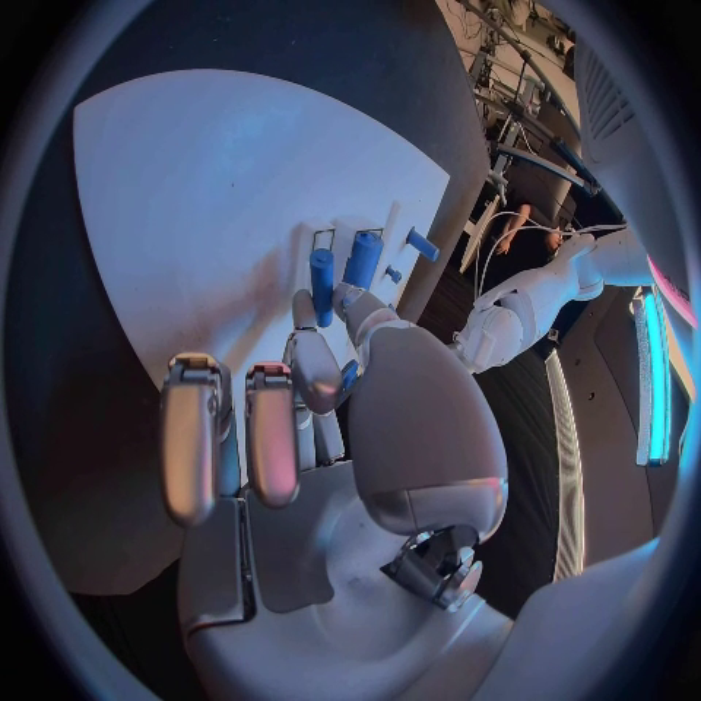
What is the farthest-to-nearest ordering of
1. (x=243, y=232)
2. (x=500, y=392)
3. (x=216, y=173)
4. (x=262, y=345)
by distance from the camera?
(x=500, y=392), (x=262, y=345), (x=243, y=232), (x=216, y=173)

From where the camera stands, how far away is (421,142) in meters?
0.15

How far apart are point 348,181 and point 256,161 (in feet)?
0.23

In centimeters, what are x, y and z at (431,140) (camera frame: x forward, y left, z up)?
(16.1, -9.7, 18.9)

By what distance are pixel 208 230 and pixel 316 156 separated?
68 millimetres

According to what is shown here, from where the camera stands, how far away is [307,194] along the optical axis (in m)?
0.10

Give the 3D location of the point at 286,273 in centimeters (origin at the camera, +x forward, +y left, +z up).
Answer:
(13.0, 4.1, 4.2)

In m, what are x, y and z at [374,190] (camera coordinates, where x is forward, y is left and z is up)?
(0.146, -0.025, 0.109)

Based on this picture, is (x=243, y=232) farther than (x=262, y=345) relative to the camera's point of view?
No

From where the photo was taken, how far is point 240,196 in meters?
0.08

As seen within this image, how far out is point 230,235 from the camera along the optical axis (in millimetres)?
84

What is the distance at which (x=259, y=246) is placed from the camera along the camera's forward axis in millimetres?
101

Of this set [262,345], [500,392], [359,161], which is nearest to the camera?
[359,161]

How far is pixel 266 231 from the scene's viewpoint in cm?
9.9

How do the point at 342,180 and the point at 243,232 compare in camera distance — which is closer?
the point at 243,232

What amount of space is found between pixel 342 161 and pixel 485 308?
1.120ft

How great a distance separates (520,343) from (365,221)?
34.8 cm

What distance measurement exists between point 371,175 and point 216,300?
0.442 feet

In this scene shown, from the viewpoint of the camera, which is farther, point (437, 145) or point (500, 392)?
point (500, 392)

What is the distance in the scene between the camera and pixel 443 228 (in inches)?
14.57

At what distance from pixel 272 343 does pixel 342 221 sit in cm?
9.8

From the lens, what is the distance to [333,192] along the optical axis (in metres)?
0.12

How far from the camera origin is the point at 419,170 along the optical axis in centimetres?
17.7
